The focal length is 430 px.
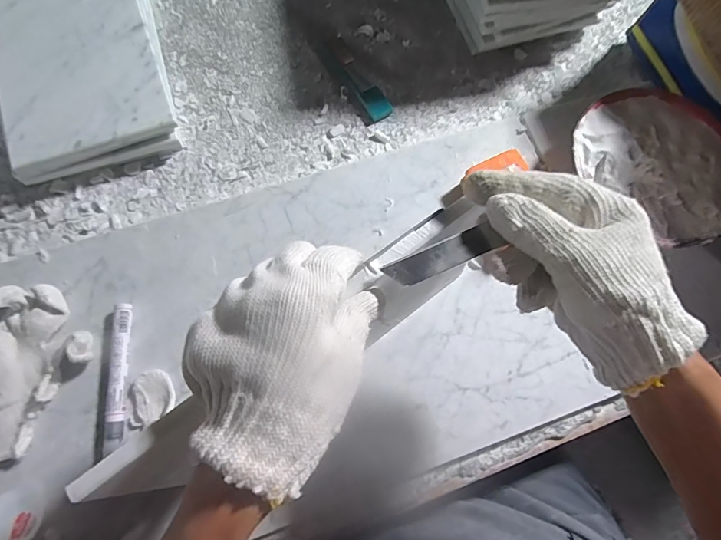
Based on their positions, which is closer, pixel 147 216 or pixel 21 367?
pixel 21 367

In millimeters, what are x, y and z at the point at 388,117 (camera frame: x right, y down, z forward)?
(32, -172, 482)

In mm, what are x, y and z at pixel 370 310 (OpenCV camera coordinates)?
(6, 24, 256)

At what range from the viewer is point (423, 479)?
1.253 ft

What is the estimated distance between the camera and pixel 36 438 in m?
0.36

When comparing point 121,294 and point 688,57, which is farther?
point 688,57

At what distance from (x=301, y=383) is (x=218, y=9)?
511 mm

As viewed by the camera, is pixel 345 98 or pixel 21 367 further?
pixel 345 98

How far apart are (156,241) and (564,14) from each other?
50.3 centimetres

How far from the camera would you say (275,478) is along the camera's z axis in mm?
190

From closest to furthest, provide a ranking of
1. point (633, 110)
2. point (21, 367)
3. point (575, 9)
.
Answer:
point (21, 367) → point (633, 110) → point (575, 9)

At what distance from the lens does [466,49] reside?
515 millimetres

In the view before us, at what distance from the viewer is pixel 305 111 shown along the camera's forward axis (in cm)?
47.9

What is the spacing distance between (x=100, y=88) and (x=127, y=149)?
0.06 metres

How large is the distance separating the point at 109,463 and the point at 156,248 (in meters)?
0.23

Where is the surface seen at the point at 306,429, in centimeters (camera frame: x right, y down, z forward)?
(-2.5, 7.3, 19.6)

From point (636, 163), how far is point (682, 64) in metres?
0.15

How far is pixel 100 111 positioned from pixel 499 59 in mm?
439

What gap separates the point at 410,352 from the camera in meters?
0.40

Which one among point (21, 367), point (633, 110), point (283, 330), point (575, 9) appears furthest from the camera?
point (575, 9)

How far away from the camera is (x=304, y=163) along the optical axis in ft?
1.51

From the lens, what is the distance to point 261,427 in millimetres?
193

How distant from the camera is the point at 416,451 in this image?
0.38m
